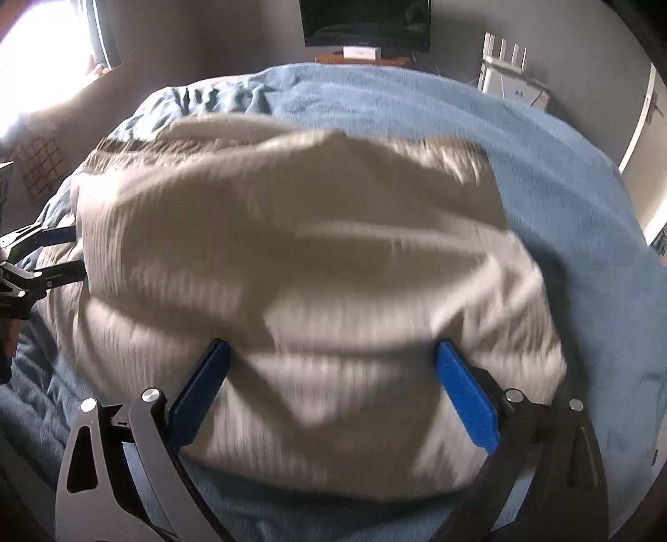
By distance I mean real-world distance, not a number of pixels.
### What is the distance between the spot at pixel <399, 329> and the spot at pixel <313, 268>, measured point to point? A rough figure will do.
0.05 meters

### the depth at the spot at pixel <543, 185>?
[1] 0.38 meters
[2] 0.09 meters
[3] 0.14 meters
[4] 0.23 meters
[4] 0.23 meters

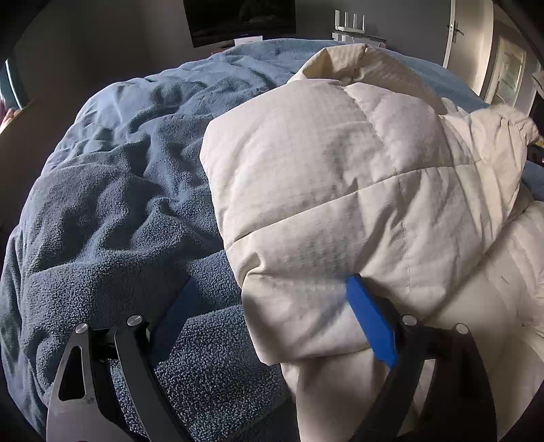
### What is the distance between the spot at pixel <136, 187> and the spot at pixel <349, 314>, measured point to point?
[1] 0.13 meters
[2] 0.41 meters
[3] 0.23 meters
[3] 0.23 meters

### the depth at the spot at pixel <200, 219>?
[1] 0.13 meters
[2] 0.38 meters
[3] 0.18 meters
[4] 0.26 meters
[3] 0.18 meters

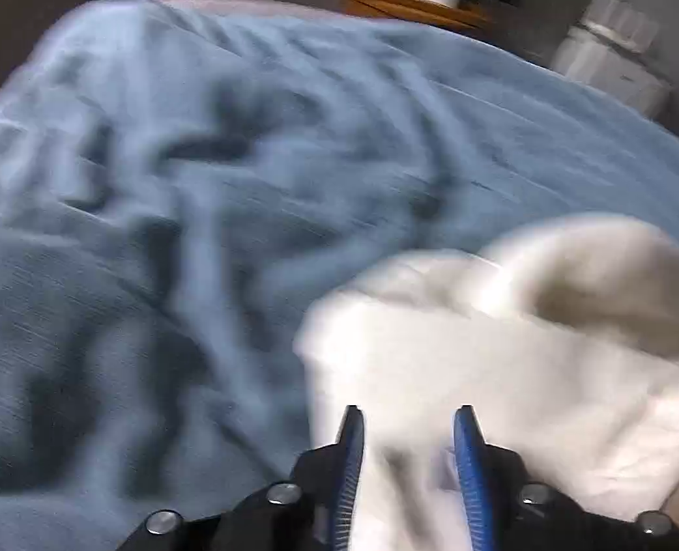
### What is the distance between the spot at pixel <631, 33> and the spot at pixel <264, 123>, measured point to point?
[1] 0.85 meters
[2] 1.59 meters
[2] 1.59 meters

### the depth at the spot at pixel <666, 146>?
[1] 0.29 meters
[2] 0.48 meters
[2] 0.48 meters

